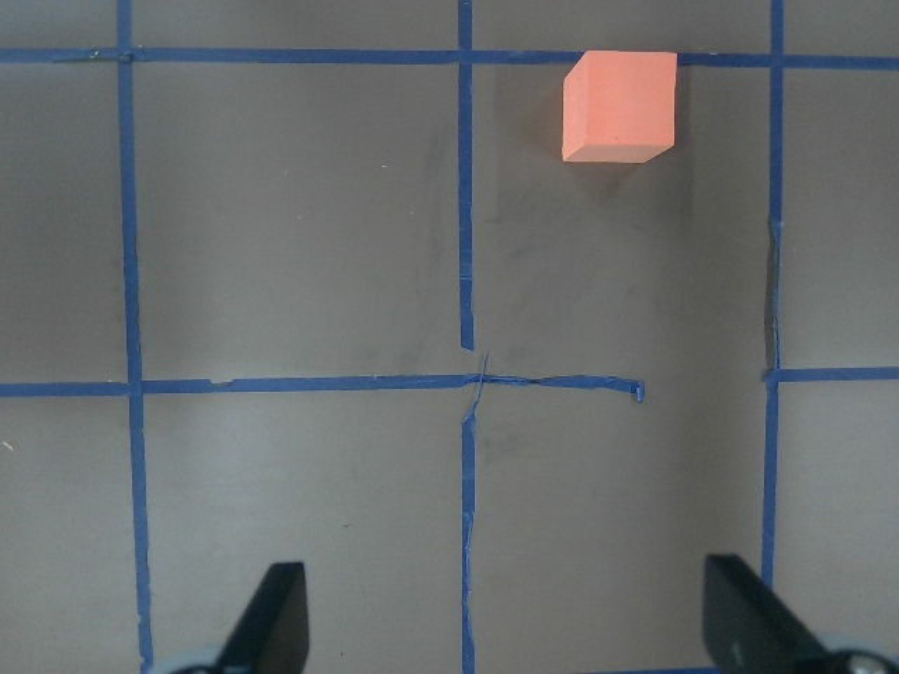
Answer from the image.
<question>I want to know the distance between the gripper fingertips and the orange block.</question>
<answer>35.8 centimetres</answer>
